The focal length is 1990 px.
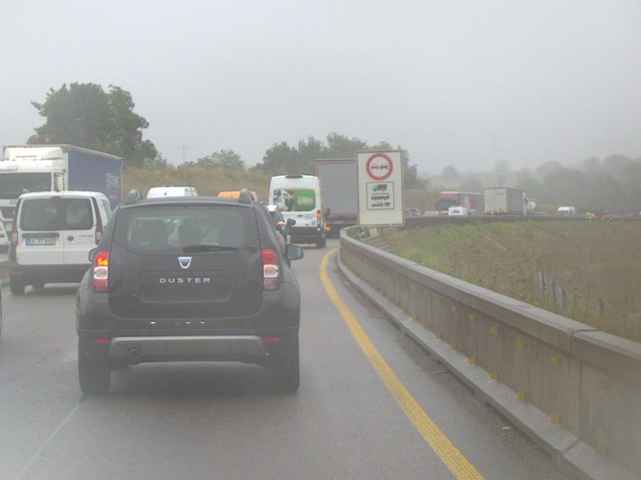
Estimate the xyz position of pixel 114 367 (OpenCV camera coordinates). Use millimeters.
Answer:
(-1597, 981, 15414)

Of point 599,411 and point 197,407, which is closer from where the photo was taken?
point 599,411

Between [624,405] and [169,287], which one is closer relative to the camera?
[624,405]

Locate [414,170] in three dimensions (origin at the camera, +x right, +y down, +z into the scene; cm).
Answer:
(248, -183, 5294)

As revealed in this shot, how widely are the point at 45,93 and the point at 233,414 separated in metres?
2.86

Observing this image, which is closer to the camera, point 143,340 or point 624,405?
point 624,405

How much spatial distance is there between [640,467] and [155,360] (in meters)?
6.26

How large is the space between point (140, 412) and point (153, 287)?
97cm

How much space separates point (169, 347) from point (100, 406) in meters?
0.70

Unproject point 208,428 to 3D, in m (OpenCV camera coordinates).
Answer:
(-0.86, 1.44, 15.33)

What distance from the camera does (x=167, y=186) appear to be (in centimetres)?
1541

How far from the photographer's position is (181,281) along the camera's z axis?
15.3 m

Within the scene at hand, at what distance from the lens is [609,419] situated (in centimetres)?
1068

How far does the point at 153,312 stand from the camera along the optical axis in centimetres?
1537

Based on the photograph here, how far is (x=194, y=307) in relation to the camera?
15.4 metres

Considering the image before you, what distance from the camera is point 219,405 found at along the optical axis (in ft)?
50.4

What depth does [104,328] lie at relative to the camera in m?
15.4

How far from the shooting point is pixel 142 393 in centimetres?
1541

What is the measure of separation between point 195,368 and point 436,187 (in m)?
37.9

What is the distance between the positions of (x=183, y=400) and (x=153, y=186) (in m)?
1.67

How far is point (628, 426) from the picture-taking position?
8717mm
